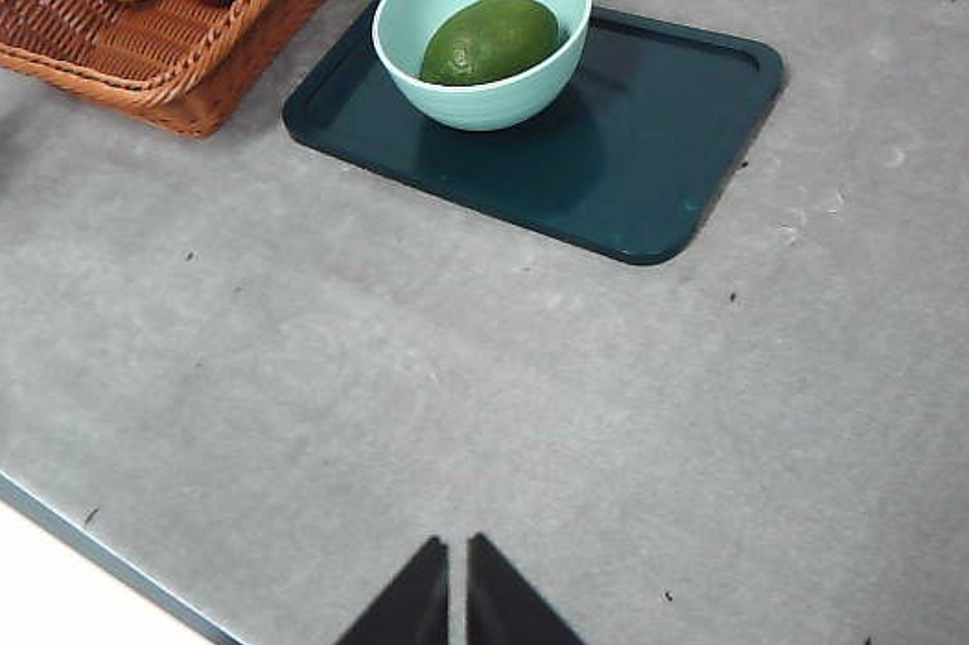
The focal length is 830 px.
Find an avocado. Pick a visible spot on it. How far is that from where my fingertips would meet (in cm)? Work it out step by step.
Where the fingertips would meet: pixel (459, 563), depth ~ 12.3 cm
Avocado: pixel (489, 37), depth ~ 44.5 cm
Forward = object depth - fingertip depth = 44.5 - 12.3 = 32.2 cm
Right of the fingertips ~ 1.8 cm
Down from the fingertips ~ -20.4 cm
Total distance = sqrt(forward**2 + right**2 + down**2) = sqrt(32.2**2 + 1.8**2 + (-20.4)**2) = 38.2 cm
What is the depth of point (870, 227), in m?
0.408
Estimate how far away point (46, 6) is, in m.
0.558
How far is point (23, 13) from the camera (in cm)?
54.7
